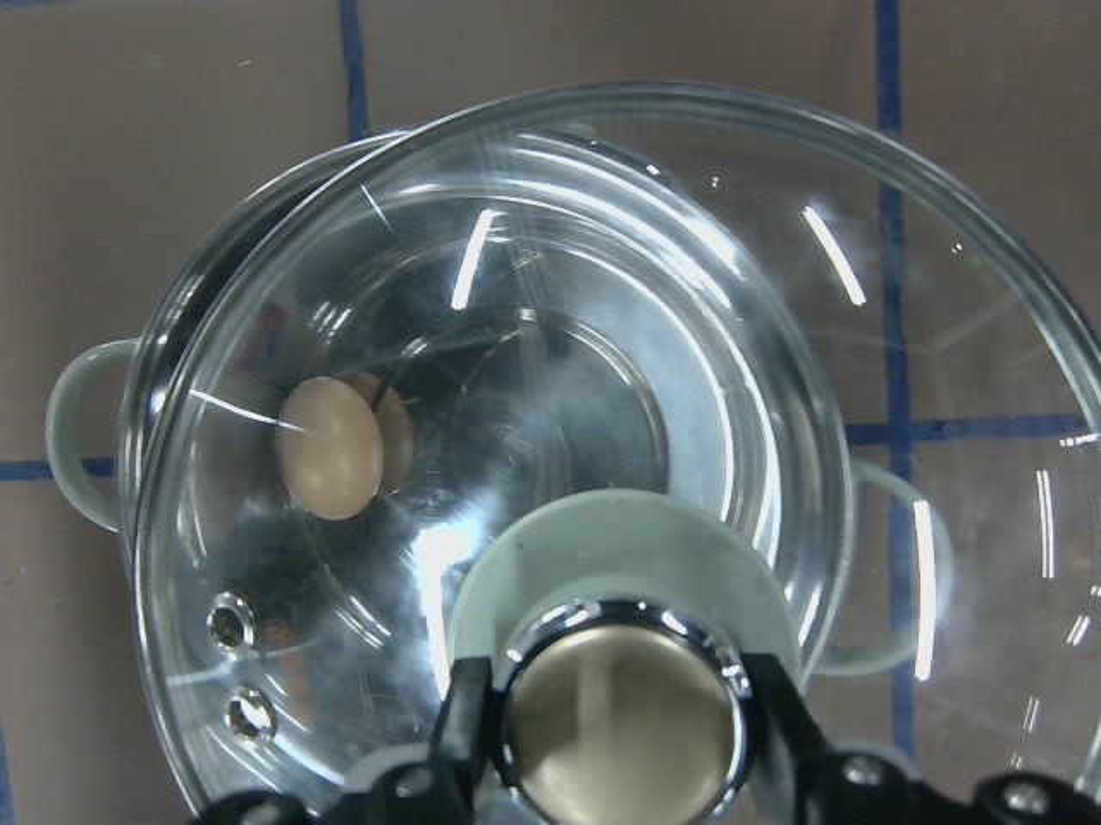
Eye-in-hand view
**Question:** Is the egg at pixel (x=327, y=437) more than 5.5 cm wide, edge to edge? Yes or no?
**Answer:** No.

